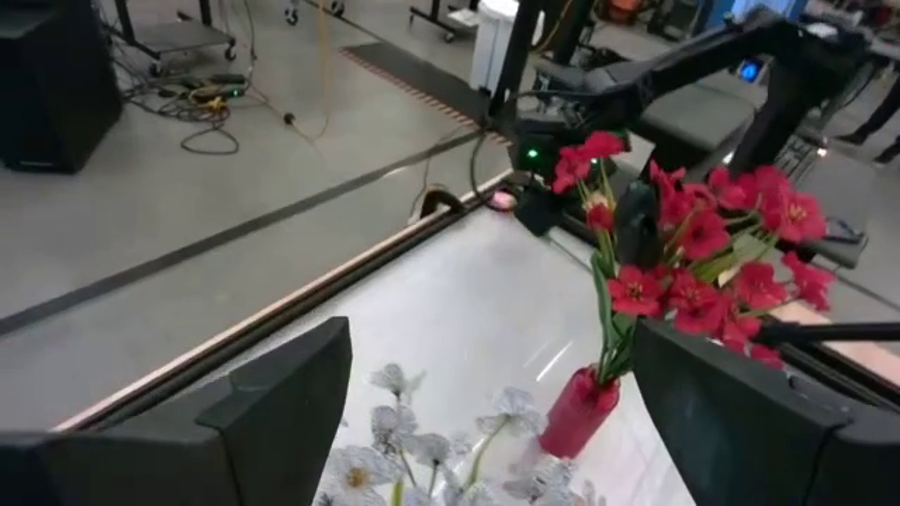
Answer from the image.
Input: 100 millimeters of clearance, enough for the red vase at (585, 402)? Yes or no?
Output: Yes.
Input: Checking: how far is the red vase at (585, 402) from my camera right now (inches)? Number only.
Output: 17.9
